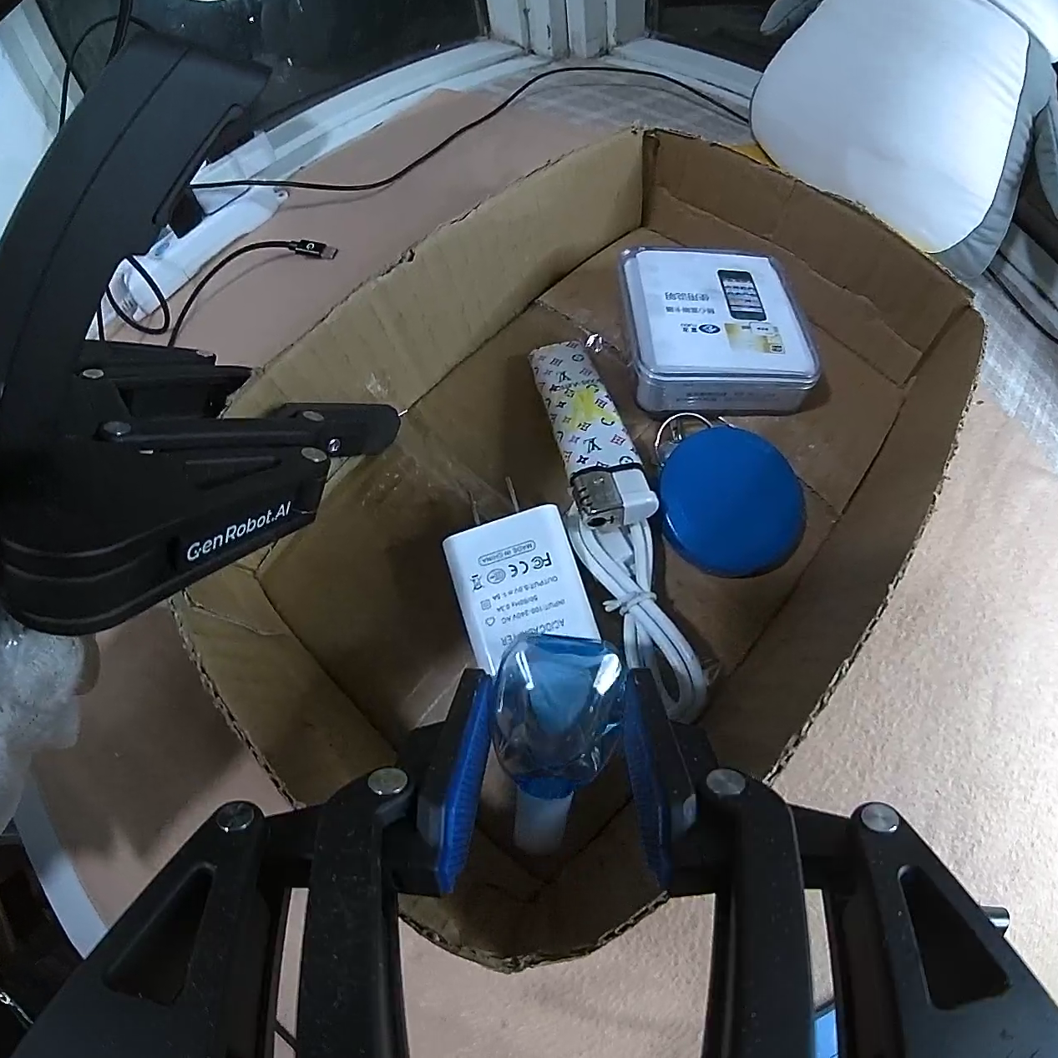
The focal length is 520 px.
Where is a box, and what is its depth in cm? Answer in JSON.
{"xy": [721, 340], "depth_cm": 16.4}
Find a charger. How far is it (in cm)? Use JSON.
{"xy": [513, 569], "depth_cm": 14.3}
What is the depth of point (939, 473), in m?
0.110
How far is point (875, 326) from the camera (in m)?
0.177
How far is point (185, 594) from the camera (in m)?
0.120
